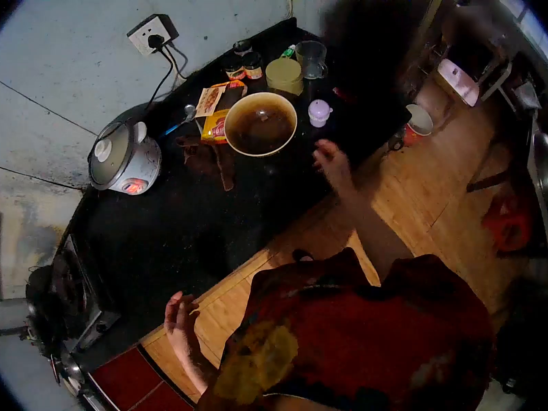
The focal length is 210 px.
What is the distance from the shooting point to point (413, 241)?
1168 millimetres

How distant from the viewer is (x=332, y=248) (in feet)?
4.019

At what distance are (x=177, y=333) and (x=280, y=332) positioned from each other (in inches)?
8.67

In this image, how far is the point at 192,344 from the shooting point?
0.312m

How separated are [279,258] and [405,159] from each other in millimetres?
1096

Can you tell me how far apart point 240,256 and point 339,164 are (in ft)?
1.074

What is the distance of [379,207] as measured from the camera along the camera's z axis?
127.5cm

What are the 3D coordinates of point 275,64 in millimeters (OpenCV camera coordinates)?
(6, -378, 475)

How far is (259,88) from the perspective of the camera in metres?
0.666

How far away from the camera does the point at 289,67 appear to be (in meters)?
0.470

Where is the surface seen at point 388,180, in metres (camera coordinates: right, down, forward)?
(0.797, -0.174, 1.313)

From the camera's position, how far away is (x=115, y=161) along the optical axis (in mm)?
404

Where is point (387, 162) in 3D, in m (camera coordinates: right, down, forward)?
(0.803, -0.302, 1.312)

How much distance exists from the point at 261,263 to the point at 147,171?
3.065ft

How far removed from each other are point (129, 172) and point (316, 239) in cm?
100.7

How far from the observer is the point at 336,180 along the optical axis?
0.423 m

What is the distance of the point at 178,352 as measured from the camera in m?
0.285
